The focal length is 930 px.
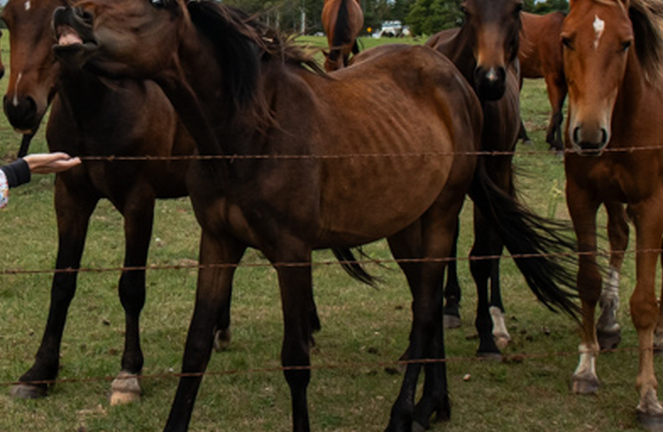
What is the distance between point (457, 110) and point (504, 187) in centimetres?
91

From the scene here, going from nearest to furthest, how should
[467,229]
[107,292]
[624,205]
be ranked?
[624,205] → [107,292] → [467,229]

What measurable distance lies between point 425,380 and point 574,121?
5.17 ft

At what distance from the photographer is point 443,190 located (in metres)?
5.28

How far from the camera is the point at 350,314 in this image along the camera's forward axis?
732cm

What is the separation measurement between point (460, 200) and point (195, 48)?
2.13 meters

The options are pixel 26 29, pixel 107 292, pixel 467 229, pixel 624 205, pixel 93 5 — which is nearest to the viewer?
pixel 93 5

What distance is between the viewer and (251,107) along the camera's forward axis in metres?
4.12

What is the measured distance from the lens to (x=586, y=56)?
16.8 ft

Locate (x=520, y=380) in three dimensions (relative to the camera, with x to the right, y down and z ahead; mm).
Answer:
(1112, 983, 6104)

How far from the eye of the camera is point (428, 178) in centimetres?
496

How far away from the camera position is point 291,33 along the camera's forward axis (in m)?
4.87

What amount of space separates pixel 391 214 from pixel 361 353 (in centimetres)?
193

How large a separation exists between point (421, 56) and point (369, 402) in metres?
2.02

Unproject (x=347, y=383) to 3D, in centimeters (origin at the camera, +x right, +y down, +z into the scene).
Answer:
(7, 100, 585)

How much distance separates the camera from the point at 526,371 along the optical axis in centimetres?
627

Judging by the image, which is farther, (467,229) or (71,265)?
(467,229)

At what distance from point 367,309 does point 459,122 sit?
2492 millimetres

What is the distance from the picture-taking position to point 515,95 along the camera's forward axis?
6311 millimetres

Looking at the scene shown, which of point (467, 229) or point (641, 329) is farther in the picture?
point (467, 229)

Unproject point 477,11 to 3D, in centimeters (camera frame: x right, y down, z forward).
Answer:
(85, -122, 565)

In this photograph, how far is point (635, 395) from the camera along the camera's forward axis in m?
5.87

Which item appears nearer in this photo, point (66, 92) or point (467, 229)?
point (66, 92)
